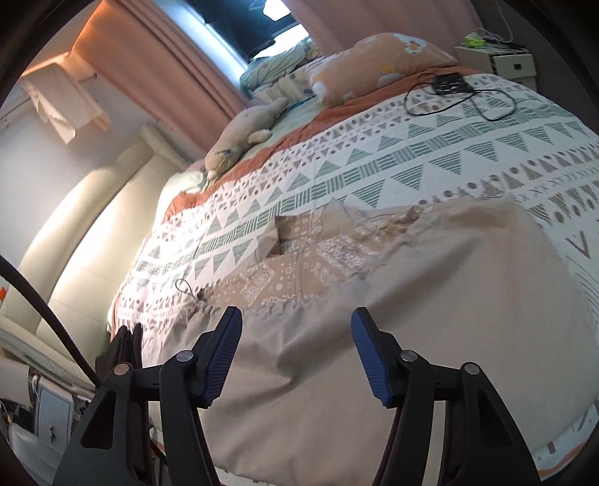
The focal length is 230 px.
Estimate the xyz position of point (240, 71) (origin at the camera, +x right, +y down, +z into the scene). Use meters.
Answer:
(-0.431, -1.425, 1.428)

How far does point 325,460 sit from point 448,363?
0.18 meters

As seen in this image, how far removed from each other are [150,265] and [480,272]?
3.818ft

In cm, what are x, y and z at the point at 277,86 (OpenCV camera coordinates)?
(-12.0, -105.2, 122.6)

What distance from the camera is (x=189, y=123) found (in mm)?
1371

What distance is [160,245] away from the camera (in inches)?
40.19

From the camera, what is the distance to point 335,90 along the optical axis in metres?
0.81

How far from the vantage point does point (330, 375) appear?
27.4cm

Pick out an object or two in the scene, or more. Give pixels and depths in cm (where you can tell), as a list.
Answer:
- garment (430, 307): 25.6 cm
- bedside cabinet (497, 60)
- black cable (474, 92)
- orange pillow (377, 64): 67.6 cm

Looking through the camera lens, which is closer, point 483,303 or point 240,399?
point 483,303

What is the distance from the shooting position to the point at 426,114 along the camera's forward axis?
0.49 meters

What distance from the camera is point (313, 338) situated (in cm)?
29.3

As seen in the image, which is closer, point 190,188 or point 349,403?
point 349,403

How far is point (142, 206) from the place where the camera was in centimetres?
134.0

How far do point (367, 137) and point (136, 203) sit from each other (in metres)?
1.44

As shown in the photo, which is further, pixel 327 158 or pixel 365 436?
pixel 327 158

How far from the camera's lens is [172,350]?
49.0cm

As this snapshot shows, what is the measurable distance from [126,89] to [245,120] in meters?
1.07
